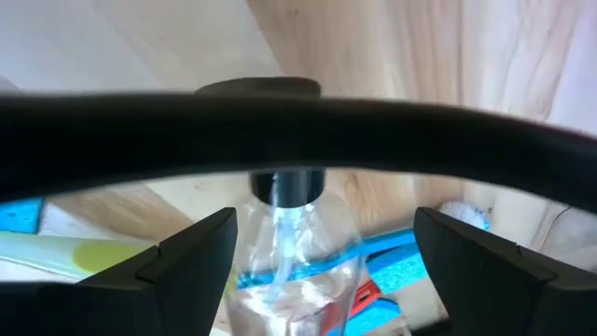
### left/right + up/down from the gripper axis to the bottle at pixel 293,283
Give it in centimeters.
Shift 1.5 cm left and 9.3 cm down.

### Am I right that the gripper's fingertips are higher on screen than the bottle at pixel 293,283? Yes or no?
Yes.

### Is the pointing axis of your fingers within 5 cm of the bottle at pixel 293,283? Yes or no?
no

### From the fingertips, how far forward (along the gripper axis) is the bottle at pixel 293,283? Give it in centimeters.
Roughly 7.8 cm ahead of the tips.

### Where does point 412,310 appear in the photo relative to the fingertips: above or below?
In the photo, point 412,310 is below the fingertips.

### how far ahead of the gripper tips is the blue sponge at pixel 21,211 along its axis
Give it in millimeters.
Around 19 mm forward.

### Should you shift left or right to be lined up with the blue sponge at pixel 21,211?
For the blue sponge at pixel 21,211, it's left.

